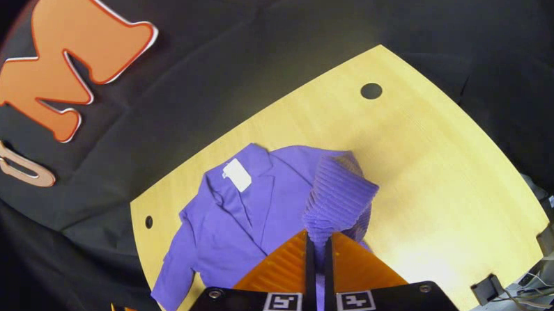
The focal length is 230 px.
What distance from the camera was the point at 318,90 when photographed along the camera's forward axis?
1.855 feet

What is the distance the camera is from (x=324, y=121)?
1.696 ft

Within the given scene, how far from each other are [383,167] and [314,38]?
1.125ft

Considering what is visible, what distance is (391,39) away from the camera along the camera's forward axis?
487mm

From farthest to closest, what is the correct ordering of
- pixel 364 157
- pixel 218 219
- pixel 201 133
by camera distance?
pixel 201 133
pixel 218 219
pixel 364 157

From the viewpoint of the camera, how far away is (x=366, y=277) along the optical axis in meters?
0.081

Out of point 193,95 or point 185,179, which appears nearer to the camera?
point 193,95

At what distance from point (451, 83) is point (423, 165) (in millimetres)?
624

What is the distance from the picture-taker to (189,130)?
1.804 ft

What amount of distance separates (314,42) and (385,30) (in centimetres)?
21.8

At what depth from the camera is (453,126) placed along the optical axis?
14.01 inches

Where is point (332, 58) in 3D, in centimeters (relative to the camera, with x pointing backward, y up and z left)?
(-52.1, 28.9, -13.9)

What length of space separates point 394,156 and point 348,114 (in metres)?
0.160

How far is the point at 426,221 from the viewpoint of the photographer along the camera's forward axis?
31.8 centimetres

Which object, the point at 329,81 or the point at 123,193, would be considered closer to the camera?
the point at 329,81

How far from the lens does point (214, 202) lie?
53.9 centimetres

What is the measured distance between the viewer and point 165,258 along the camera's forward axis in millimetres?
559

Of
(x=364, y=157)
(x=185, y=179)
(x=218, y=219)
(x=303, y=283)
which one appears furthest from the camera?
(x=185, y=179)

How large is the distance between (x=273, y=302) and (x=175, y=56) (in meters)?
0.400

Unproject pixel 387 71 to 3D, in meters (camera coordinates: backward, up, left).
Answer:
(-0.490, 0.248, -0.279)

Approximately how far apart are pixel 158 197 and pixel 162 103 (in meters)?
0.423

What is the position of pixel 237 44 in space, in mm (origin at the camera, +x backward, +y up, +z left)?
(-362, 227, 79)

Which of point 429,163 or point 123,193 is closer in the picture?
point 429,163
